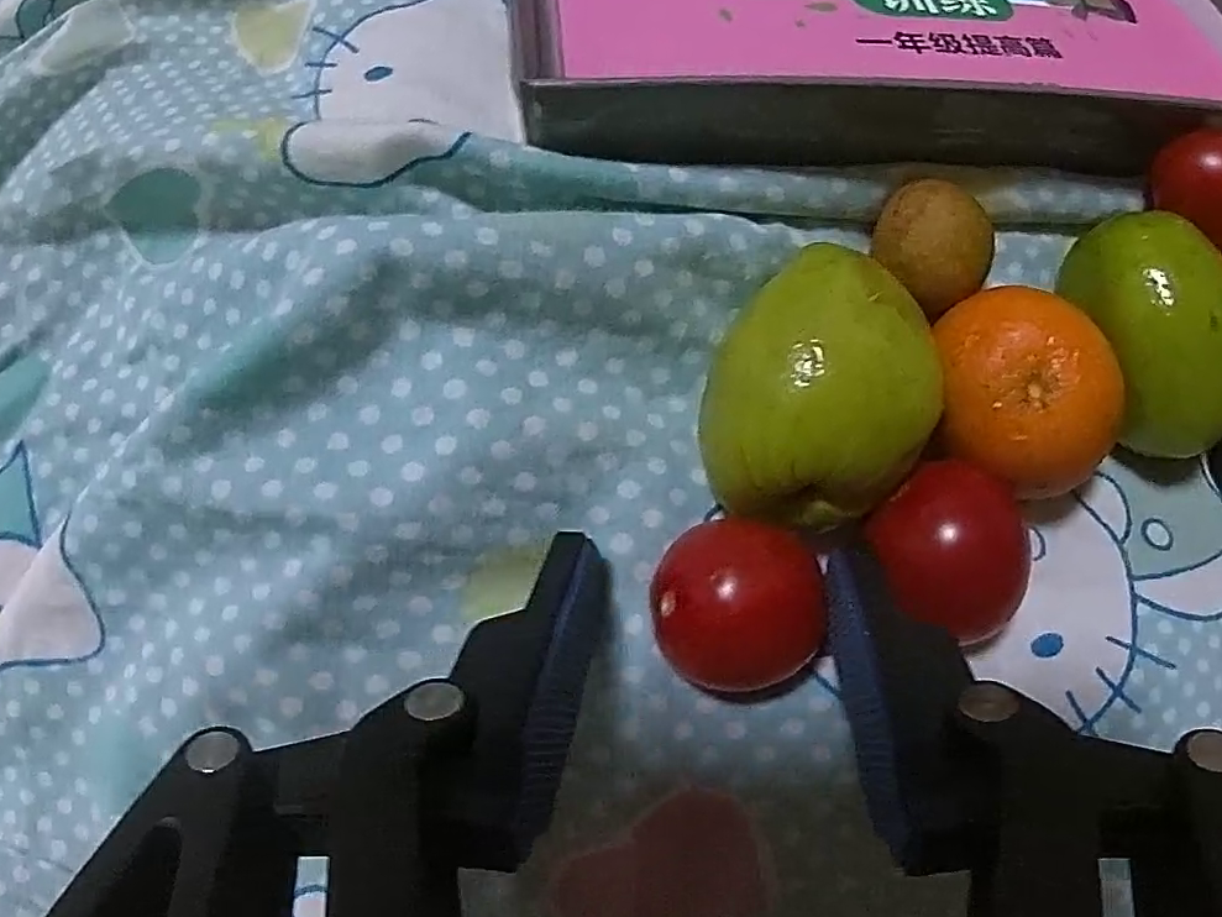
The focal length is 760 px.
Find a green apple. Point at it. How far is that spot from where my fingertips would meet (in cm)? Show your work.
Where the fingertips would meet: at (718, 559), depth ≈ 13.1 cm
Green apple: at (821, 403), depth ≈ 11.6 cm
Forward = object depth − fingertip depth = 11.6 − 13.1 = -1.5 cm
Right of the fingertips ≈ 1.6 cm
Down from the fingertips ≈ -2.8 cm
Total distance = √(forward² + right² + down²) = √((-1.5)² + 1.6² + (-2.8)²) = 3.6 cm
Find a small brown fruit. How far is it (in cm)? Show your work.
Location: (931, 236)
Edge pixels: (893, 194), (979, 288)
Apparent span = √((979 − 893)² + (288 − 194)²) = 127 px
True span ≈ 2.5 cm
Depth = focal length × true span / apparent span = 760 × 2.5 / 127 = 15.0 cm
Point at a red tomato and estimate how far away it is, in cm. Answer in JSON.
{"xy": [952, 543], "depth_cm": 11.5}
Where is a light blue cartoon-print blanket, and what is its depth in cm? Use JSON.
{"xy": [189, 347], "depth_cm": 12.0}
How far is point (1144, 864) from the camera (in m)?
0.055
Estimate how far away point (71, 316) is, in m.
0.120
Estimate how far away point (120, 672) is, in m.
0.095
